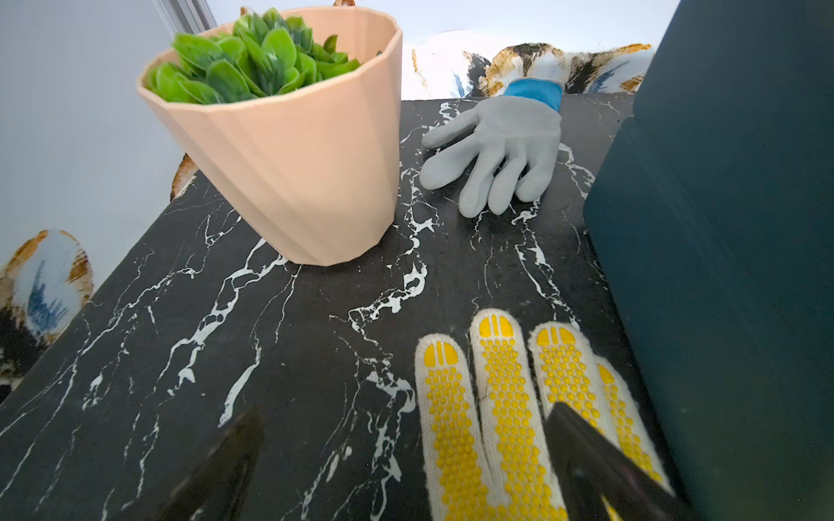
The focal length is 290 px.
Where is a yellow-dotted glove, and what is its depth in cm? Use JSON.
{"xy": [496, 406], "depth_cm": 14.6}
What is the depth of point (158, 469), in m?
0.15
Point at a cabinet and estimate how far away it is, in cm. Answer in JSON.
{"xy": [722, 225], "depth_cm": 11.2}
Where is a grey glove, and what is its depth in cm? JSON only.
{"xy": [496, 148], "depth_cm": 25.4}
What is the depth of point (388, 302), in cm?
19.5
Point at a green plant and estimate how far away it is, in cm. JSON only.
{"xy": [289, 158], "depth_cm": 13.4}
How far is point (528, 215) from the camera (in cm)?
23.4
